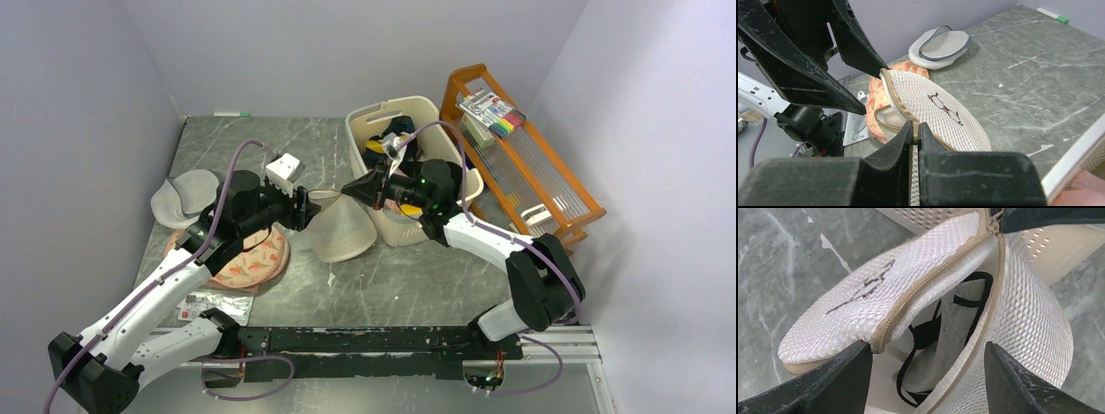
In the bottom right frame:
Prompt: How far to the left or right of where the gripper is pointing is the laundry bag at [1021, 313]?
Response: About 4.8 centimeters to the right.

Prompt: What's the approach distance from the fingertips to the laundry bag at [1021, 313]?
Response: Roughly 3.7 centimeters ahead of the tips.

